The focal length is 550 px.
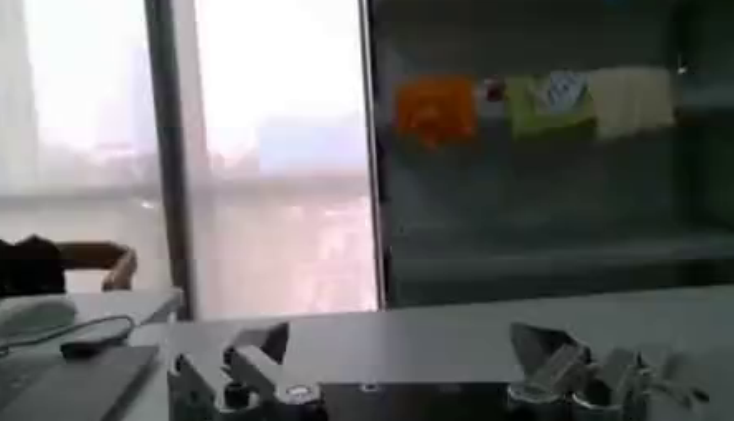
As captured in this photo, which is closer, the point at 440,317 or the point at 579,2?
the point at 440,317

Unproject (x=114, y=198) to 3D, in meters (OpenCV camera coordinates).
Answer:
(-0.876, -0.040, 1.887)

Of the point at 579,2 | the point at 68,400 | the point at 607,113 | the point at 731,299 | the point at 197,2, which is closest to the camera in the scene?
the point at 68,400

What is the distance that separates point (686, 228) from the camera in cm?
144.9

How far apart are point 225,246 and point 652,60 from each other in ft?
4.856

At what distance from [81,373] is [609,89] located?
117.5cm

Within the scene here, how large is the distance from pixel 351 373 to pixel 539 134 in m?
0.871

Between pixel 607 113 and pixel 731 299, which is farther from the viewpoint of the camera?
pixel 607 113

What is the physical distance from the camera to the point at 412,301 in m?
1.634

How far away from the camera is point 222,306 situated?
1.898 meters

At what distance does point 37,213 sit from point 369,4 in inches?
57.09

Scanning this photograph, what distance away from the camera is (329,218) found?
1.846 metres

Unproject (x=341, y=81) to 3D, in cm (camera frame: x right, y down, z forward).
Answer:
(-8.5, -42.5, 179.3)

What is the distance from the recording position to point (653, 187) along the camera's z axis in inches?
64.16

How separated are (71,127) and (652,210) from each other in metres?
1.910

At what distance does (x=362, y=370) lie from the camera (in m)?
0.544

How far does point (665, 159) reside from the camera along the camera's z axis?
1.621m

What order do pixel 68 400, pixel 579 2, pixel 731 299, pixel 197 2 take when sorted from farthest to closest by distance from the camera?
1. pixel 197 2
2. pixel 579 2
3. pixel 731 299
4. pixel 68 400

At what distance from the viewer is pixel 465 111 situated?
1.232m

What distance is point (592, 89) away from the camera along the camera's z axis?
48.81 inches

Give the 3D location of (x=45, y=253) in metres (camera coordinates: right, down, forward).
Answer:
(-0.980, 0.131, 1.654)

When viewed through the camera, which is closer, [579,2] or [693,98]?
[693,98]

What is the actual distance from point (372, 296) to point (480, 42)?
88.8cm
